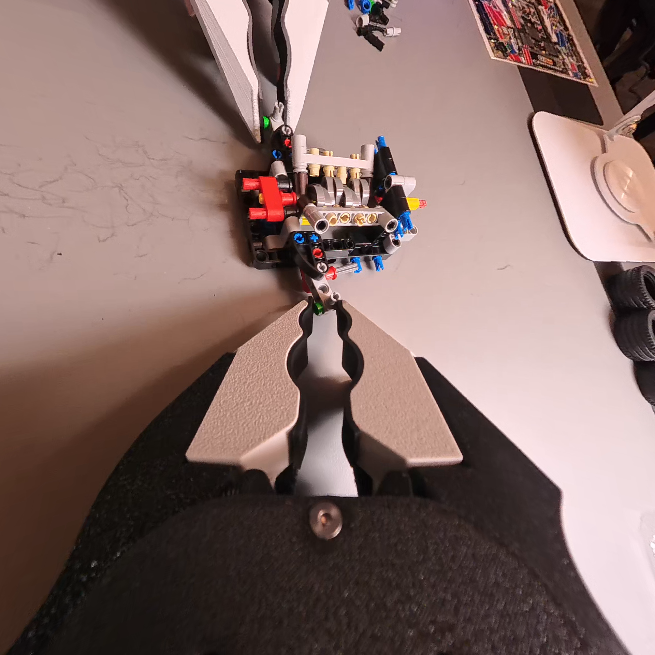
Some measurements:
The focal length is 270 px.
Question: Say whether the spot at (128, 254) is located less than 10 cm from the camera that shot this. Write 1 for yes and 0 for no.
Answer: 0

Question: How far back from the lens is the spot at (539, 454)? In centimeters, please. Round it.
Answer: 19 cm.

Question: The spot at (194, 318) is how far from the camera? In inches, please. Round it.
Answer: 5 in.

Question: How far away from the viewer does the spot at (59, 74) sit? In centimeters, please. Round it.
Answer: 14 cm.

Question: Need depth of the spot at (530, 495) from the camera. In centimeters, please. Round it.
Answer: 6 cm.

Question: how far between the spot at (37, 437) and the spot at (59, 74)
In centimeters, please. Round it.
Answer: 18 cm.

